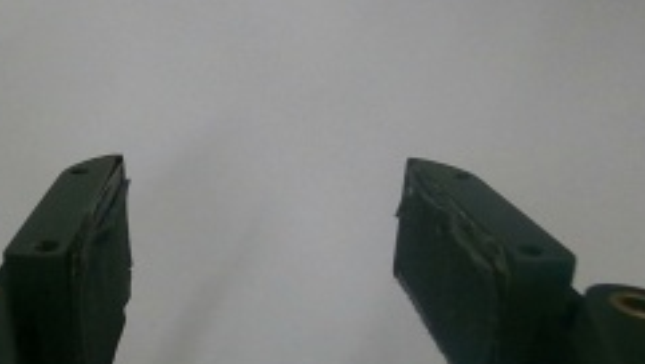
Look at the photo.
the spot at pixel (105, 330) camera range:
8.9 cm
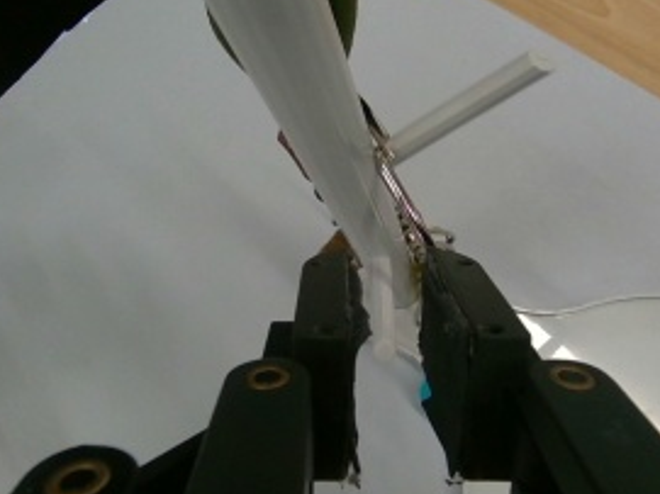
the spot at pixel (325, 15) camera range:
7.9 cm
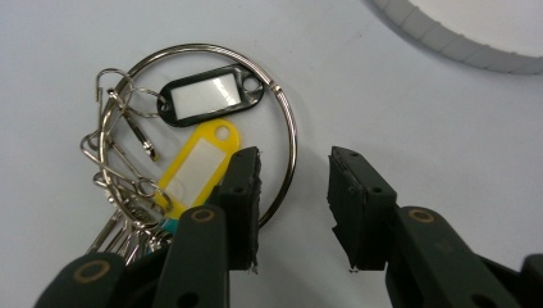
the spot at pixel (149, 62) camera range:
12.4 cm
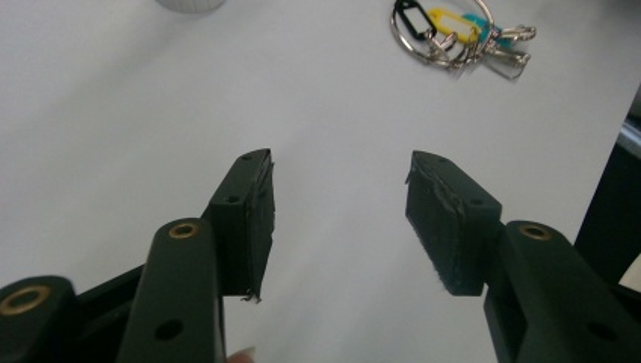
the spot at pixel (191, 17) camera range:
23.8 cm
